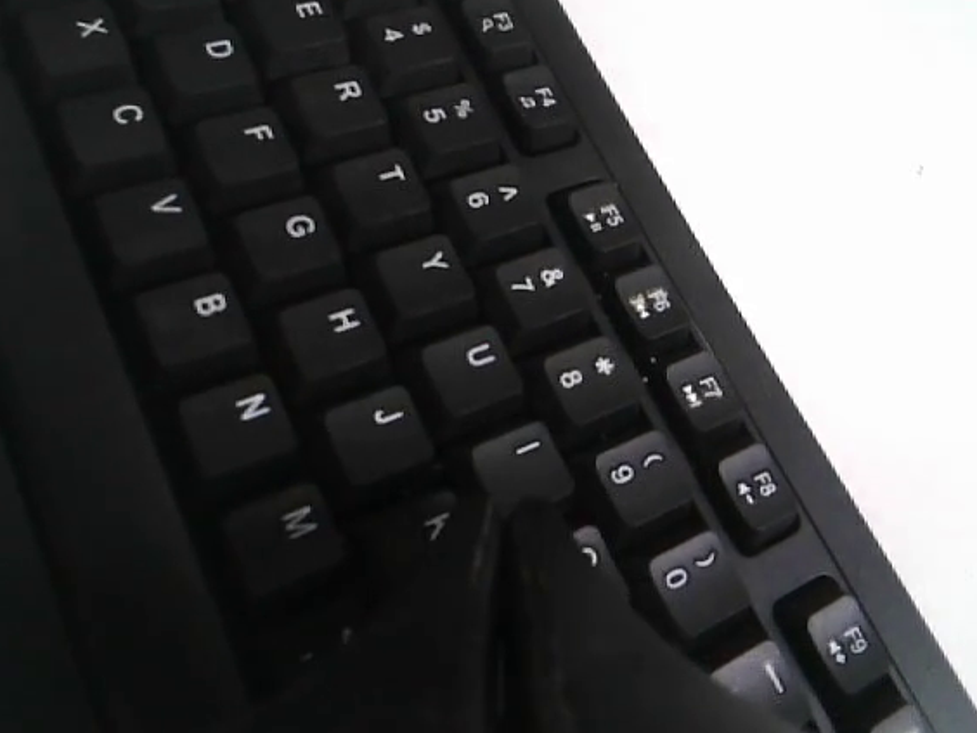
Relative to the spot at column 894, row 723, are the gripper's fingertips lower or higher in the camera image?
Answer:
higher
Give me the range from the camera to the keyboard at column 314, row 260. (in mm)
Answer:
145
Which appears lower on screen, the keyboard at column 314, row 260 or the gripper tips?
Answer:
the gripper tips
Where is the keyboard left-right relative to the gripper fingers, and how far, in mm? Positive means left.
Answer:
31
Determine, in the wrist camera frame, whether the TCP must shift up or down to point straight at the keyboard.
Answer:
up
